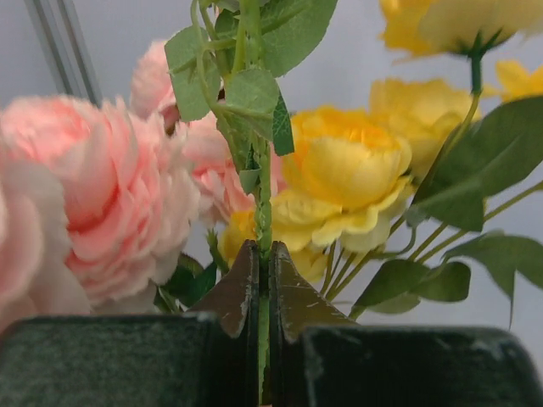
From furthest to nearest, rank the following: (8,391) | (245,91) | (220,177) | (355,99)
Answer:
(355,99)
(220,177)
(245,91)
(8,391)

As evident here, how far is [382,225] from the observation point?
0.470 feet

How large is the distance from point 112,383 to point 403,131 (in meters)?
0.137

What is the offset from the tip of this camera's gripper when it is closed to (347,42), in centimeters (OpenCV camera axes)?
(6.8, -15.9, 17.0)

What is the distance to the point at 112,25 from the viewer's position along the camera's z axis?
0.362 metres

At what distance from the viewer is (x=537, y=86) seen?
0.146 metres

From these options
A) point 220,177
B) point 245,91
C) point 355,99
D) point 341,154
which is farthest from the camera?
point 355,99

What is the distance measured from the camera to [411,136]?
0.142 m

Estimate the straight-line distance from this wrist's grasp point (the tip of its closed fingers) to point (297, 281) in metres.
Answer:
0.049

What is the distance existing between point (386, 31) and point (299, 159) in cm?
5.7

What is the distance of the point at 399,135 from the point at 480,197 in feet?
0.121

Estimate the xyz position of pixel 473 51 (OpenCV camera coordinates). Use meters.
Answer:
(0.069, -0.052, 0.125)

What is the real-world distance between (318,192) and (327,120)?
0.092 ft

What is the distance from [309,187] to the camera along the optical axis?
0.468ft

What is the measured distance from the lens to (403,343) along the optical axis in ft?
0.105

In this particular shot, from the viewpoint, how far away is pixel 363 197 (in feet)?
0.450

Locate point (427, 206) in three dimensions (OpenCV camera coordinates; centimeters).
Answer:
(5.9, 0.1, 14.1)

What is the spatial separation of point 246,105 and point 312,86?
10.39 inches

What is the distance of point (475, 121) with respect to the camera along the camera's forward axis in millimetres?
132

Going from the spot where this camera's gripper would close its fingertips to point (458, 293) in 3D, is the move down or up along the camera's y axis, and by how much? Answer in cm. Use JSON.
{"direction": "down", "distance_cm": 2.5}

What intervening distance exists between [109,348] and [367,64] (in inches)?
13.26

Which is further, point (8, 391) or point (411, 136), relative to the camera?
point (411, 136)

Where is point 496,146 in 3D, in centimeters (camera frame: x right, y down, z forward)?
(7.9, -2.0, 12.9)

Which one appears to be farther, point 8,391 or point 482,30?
point 482,30

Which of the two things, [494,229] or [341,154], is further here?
[494,229]

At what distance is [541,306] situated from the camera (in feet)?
1.296

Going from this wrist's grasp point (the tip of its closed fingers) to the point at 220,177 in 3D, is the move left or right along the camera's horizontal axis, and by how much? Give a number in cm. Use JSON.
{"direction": "left", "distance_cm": 2.2}
